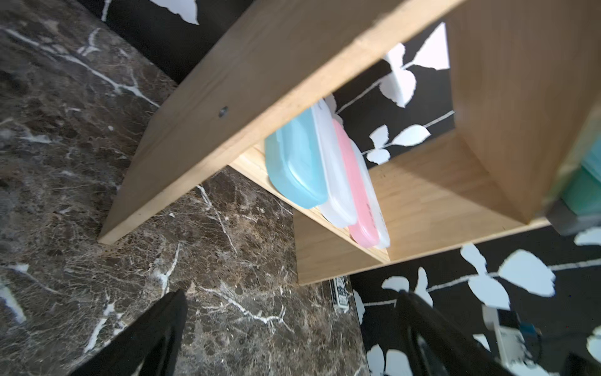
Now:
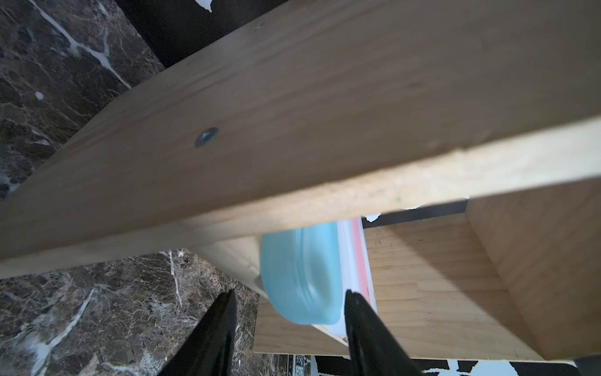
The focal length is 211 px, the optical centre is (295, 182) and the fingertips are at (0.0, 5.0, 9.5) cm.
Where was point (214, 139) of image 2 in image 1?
[228, 110]
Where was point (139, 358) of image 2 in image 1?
[218, 285]
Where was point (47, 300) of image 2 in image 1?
[156, 250]
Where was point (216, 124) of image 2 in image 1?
[225, 104]
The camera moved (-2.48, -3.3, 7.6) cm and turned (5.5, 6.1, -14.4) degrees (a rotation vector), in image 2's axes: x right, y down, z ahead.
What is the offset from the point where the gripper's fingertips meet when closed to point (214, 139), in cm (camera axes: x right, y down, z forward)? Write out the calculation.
In image 1: (228, 110)
Lens distortion: small, but non-square pixels can throw off triangulation
Estimated depth ≈ 7.7 cm
Right of the camera = (x − centre x) × depth / focal length = (214 − 295) × 7.7 / 211 = -3.0 cm
Down from the camera = (y − centre y) × depth / focal length = (139 − 182) × 7.7 / 211 = -1.6 cm
From the fingertips = (right, down, depth) − fingertips = (-3.0, -1.6, 7.7) − (0.0, 5.0, 9.5) = (-3.0, -6.6, -1.8) cm
Between the fingers? no
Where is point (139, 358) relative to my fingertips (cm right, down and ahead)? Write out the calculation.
In image 1: (218, 285)
Lens distortion: small
Corrected for the turn = (218, 285) rotated by (-5.5, -6.1, 14.4) degrees = (158, 289)
Parallax in y = 289 − 358 = -69 px
Pixels from centre = 289 − 182 = 107 px
Depth = (focal length × move down − pixels from centre × move ahead) / parallax = (211 × (-3.3) − 107 × 7.6) / (-69) = (-696.3 − 813.2) / (-69) = -1509.5 / (-69) = 21.9 cm
Right of the camera ≈ -16.2 cm
Down from the camera ≈ 17.1 cm
From the fingertips = (right, down, depth) − fingertips = (-16.2, 17.1, 21.9) − (0.0, 5.0, 9.5) = (-16.2, 12.1, 12.4) cm
Between the fingers? no
